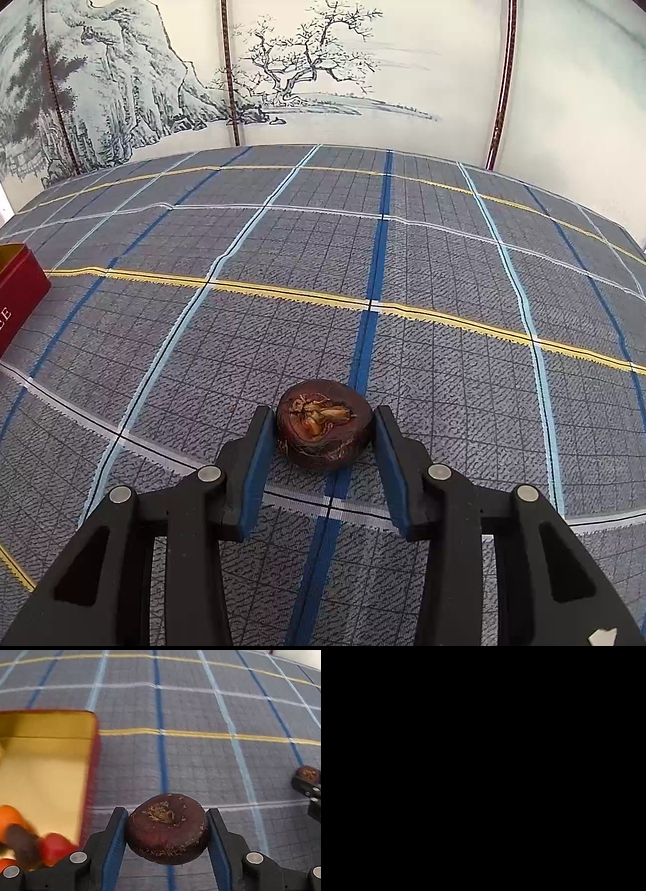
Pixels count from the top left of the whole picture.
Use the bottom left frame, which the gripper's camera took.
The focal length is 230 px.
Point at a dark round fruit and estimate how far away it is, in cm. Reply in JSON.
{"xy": [166, 834], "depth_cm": 9.6}
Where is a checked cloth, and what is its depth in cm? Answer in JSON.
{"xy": [202, 710], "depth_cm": 34.4}
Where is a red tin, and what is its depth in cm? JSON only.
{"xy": [22, 763], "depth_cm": 24.3}
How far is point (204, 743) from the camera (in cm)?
30.1
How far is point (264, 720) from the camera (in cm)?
35.1
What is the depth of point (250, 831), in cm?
22.7
